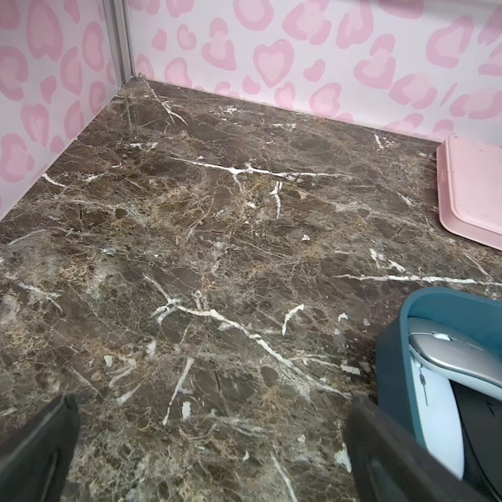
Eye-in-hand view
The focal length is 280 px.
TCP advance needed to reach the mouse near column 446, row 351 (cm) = 11
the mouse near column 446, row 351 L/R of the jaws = right
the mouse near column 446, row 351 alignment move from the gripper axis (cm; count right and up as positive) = (20, -9)
